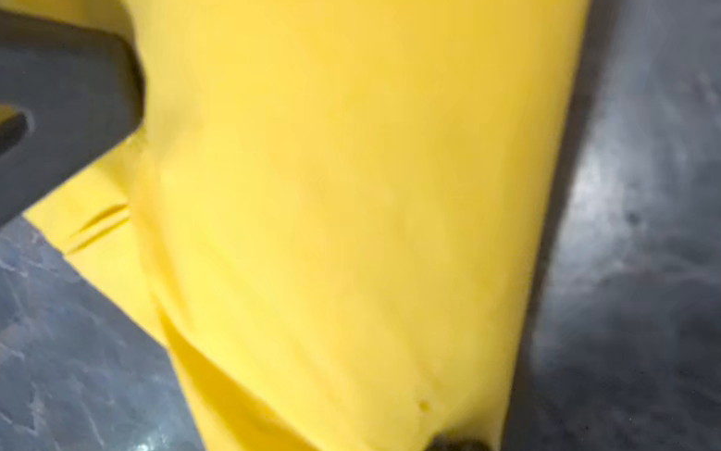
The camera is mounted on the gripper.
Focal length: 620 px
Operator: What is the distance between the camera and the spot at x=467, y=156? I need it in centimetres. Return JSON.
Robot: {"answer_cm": 7.1}
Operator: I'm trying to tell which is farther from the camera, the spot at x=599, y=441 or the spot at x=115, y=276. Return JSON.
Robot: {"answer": "spot at x=115, y=276"}
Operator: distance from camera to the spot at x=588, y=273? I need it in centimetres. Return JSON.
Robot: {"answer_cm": 7.4}
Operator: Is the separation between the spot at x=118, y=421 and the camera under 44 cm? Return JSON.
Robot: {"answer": true}
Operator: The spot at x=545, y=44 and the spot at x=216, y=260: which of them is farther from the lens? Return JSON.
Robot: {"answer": "spot at x=216, y=260"}
